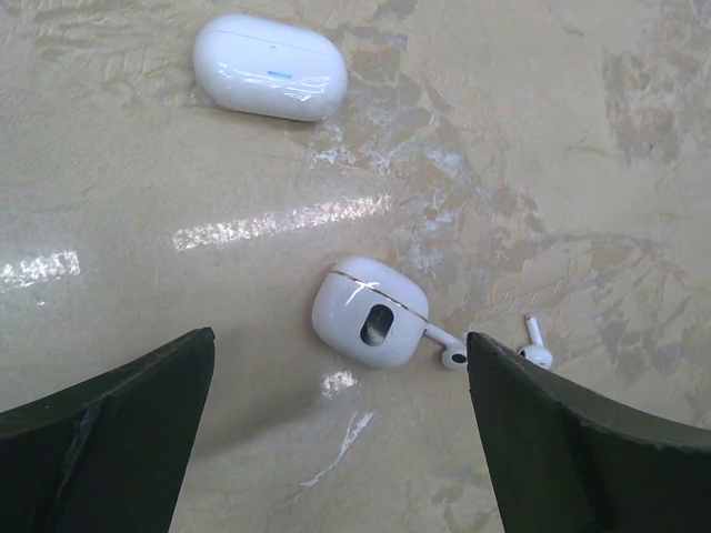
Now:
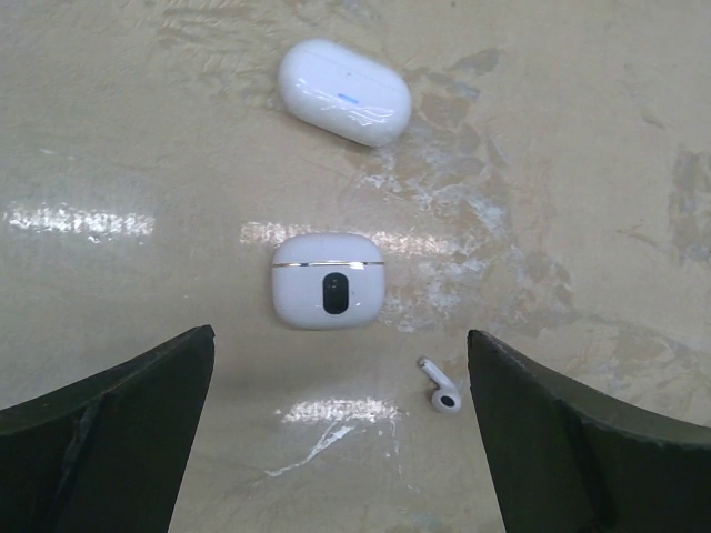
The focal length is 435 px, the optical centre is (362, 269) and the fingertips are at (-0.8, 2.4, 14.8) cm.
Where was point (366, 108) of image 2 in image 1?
[301, 81]
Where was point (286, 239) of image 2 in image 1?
[253, 242]
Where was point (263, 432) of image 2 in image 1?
[290, 446]
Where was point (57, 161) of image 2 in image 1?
out of view
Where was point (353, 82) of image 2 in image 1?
[280, 55]
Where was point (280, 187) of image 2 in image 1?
[231, 188]
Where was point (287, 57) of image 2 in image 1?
[199, 42]
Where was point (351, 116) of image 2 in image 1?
[288, 93]
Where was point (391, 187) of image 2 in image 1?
[345, 158]
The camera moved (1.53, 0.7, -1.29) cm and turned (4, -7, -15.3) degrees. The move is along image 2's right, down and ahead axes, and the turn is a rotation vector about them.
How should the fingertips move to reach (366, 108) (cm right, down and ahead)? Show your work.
Match in image 1: (301, 81)
Lens distortion: small
Without the rotation = (301, 81) rotated by (-4, 7, 15.3) degrees = (401, 114)
Disparity in x = 401 − 366 = 35 px
Pixels from centre = 401 − 362 = 39 px
Depth = (focal length × move right − pixels from centre × move ahead) ÷ disparity = (435 × 1.53 − 39 × (-1.29)) ÷ 35 = (665.55 − (-50.31)) ÷ 35 = 715.86 ÷ 35 = 20.5 cm
Right of the camera = (x − centre x) × depth ÷ focal length = (366 − 362) × 20.5 ÷ 435 = 0.2 cm
Down from the camera = (y − centre y) × depth ÷ focal length = (108 − 269) × 20.5 ÷ 435 = -7.6 cm
From the fingertips = (right, down, depth) − fingertips = (0.2, -7.6, 20.5) − (-0.8, 2.4, 14.8) = (1.0, -10.0, 5.7) cm
Would closing now pinch that exact spot? no
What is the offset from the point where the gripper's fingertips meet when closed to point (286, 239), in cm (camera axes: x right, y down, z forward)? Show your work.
Match in image 1: (253, 242)
Lens distortion: small
Without the rotation = (253, 242) rotated by (-4, 7, 15.3) degrees = (314, 252)
Disparity in x = 314 − 286 = 28 px
Pixels from centre = 314 − 362 = -48 px
Depth = (focal length × move right − pixels from centre × move ahead) ÷ disparity = (435 × 1.53 − (-48) × (-1.29)) ÷ 28 = (665.55 − 61.92) ÷ 28 = 603.63 ÷ 28 = 21.6 cm
Right of the camera = (x − centre x) × depth ÷ focal length = (286 − 362) × 21.6 ÷ 435 = -3.8 cm
Down from the camera = (y − centre y) × depth ÷ focal length = (239 − 269) × 21.6 ÷ 435 = -1.5 cm
From the fingertips = (right, down, depth) − fingertips = (-3.8, -1.5, 21.6) − (-0.8, 2.4, 14.8) = (-3.0, -3.9, 6.8) cm
Would closing now pinch that exact spot? no
